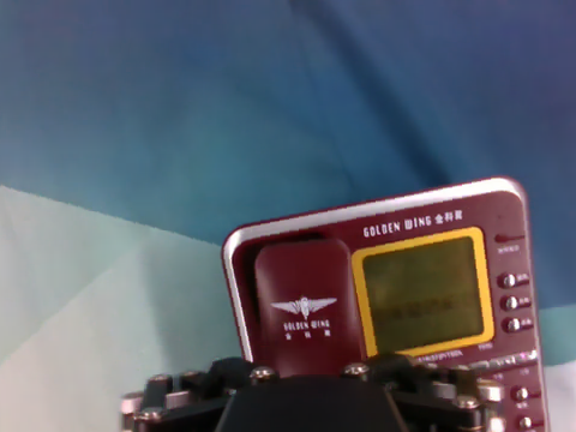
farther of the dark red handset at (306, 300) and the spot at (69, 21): the spot at (69, 21)
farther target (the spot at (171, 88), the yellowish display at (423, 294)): the spot at (171, 88)
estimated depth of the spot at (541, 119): 14 inches
